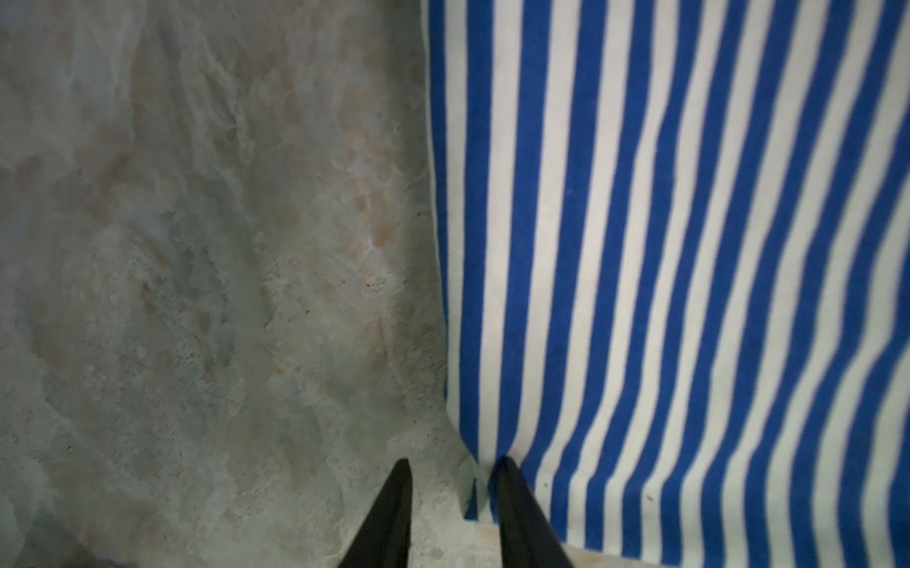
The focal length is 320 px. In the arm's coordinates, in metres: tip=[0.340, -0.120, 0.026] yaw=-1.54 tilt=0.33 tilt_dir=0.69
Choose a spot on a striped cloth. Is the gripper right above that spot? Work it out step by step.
Striped cloth: at (671, 148)
Going straight down, the gripper lands at: (457, 432)
Error right in the image ~ 0.053 m
Error up in the image ~ 0.084 m
Image right, in the arm's axes = (cos(yaw), sin(yaw)) = (cos(-1.54), sin(-1.54)) = (0.031, -1.000)
Image up, in the arm's axes = (-sin(yaw), cos(yaw)) = (1.000, 0.031)
Move = error right * image right + error up * image up = 0.053 * (0.031, -1.000) + 0.084 * (1.000, 0.031) = (0.086, -0.050) m
Goal = tip + move = (0.340, -0.120) + (0.086, -0.050) = (0.426, -0.170) m
Length of the move = sqrt(0.086**2 + (-0.050)**2) = 0.099 m
Lined up (within 0.02 m)? 0.099 >= 0.02, so no
